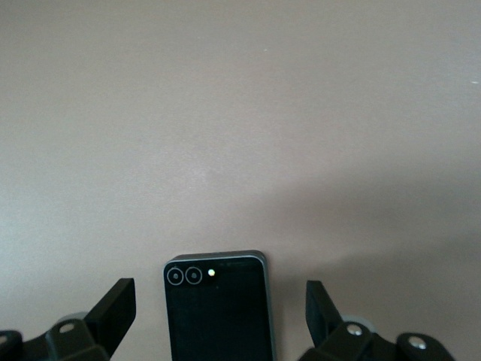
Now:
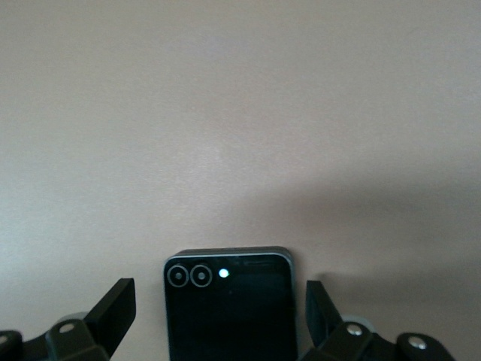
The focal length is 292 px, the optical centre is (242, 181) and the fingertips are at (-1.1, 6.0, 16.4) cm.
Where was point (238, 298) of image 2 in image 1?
[223, 292]
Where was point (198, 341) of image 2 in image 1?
[193, 327]
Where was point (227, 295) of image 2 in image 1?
[214, 289]
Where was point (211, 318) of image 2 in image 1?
[202, 309]
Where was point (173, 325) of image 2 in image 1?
[172, 316]
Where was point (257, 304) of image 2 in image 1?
[238, 297]
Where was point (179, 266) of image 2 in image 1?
[176, 268]
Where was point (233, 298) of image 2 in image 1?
[219, 293]
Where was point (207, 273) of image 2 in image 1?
[199, 273]
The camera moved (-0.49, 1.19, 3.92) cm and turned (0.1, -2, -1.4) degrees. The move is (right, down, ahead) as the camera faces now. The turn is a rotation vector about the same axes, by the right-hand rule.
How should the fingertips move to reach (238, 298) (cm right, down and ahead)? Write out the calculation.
Same point in image 1: (223, 292)
Lens distortion: small
Corrected for the turn = (223, 292) rotated by (-0.1, 2, 1.4) degrees = (230, 292)
Disparity in x = 230 - 238 = -8 px, too small to triangulate
Depth: about 15.5 cm
Right of the camera = (x - centre x) * depth / focal length = (238 - 242) * 15.5 / 292 = -0.2 cm
Down from the camera = (y - centre y) * depth / focal length = (298 - 181) * 15.5 / 292 = 6.2 cm
Offset = (right, down, depth) - fingertips = (-0.2, 6.2, 15.5) - (-1.1, 6.0, 16.4) = (0.9, 0.2, -0.9) cm
If I closed now, would that point be between the fingertips? yes
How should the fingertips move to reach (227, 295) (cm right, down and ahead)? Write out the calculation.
Same point in image 1: (214, 289)
Lens distortion: small
Corrected for the turn = (214, 289) rotated by (-0.1, 2, 1.4) degrees = (222, 289)
Disparity in y = 289 - 295 = -6 px, too small to triangulate
Depth: about 15.6 cm
Right of the camera = (x - centre x) * depth / focal length = (227 - 242) * 15.6 / 292 = -0.8 cm
Down from the camera = (y - centre y) * depth / focal length = (295 - 181) * 15.6 / 292 = 6.1 cm
Offset = (right, down, depth) - fingertips = (-0.8, 6.1, 15.6) - (-1.1, 6.0, 16.4) = (0.3, 0.1, -0.8) cm
If I closed now, would that point be between the fingertips? yes
